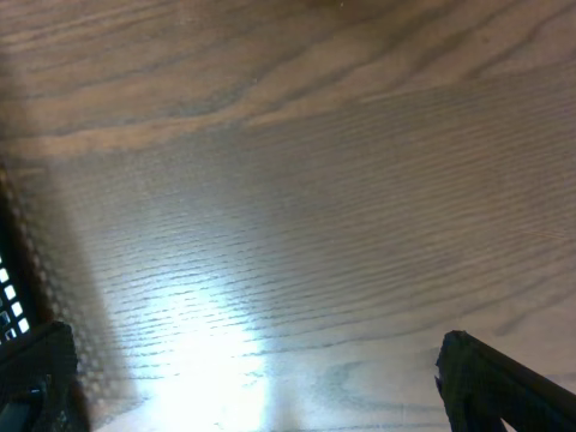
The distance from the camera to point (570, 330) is 29.5 centimetres.
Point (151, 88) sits 24.5 centimetres from the camera.
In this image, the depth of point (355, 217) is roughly 26.9 centimetres.
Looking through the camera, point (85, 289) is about 26.7 centimetres away.
